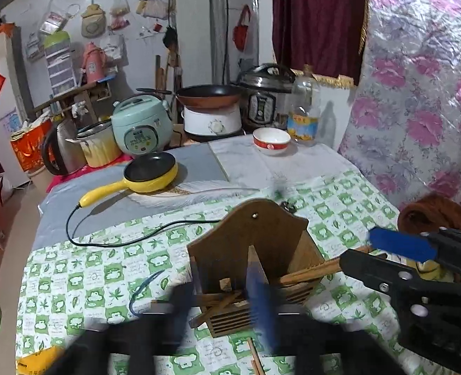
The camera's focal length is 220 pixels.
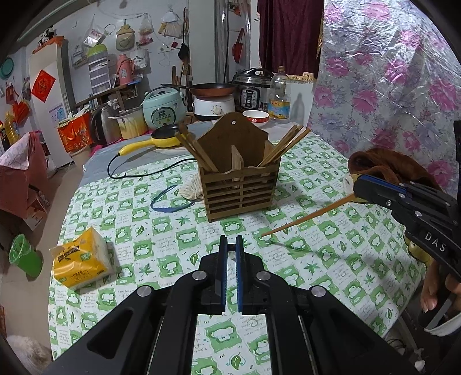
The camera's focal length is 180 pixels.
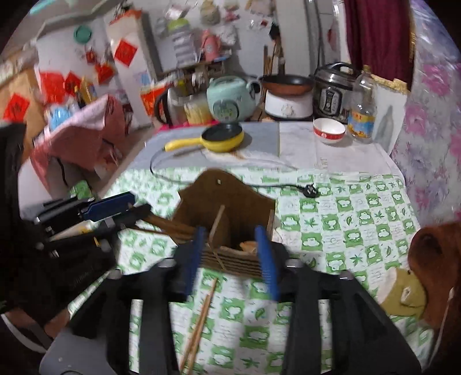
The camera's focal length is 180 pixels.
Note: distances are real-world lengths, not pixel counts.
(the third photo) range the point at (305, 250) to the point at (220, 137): 17.4 inches.
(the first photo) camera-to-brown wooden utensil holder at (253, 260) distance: 8.7 inches.
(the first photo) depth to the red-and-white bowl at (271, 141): 25.2 inches.
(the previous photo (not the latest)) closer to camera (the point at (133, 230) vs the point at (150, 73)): The point at (133, 230).
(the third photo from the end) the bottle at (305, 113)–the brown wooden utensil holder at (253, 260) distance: 23.5 inches.
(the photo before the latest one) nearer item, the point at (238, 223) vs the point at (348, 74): The point at (238, 223).
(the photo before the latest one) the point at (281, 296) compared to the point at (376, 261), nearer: The point at (281, 296).
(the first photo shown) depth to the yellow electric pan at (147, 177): 20.3 inches.
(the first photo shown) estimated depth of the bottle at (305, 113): 26.1 inches.
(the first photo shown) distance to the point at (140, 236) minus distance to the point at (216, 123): -12.8 inches.
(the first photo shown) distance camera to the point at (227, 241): 8.7 inches.
